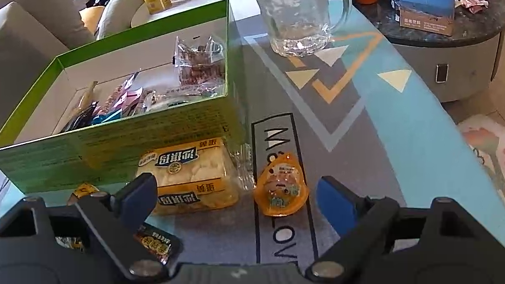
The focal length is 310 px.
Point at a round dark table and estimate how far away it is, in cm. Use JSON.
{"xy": [484, 16], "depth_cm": 61.2}
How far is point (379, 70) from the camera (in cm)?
28.8
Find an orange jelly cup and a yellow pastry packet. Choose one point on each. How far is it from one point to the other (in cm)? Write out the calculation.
Orange jelly cup: pixel (281, 188), depth ~ 19.8 cm
Yellow pastry packet: pixel (192, 182), depth ~ 19.8 cm
Gap in the image plane ~ 5.8 cm
Depth gap = 19.8 - 19.8 = 0.0 cm
Total distance = sqrt(gap in the image plane**2 + depth gap**2) = sqrt(5.8**2 + 0.0**2) = 5.8 cm
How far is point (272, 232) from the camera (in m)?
0.191
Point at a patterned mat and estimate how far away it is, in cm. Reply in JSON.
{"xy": [317, 95], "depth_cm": 28.6}
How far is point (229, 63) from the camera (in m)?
0.252
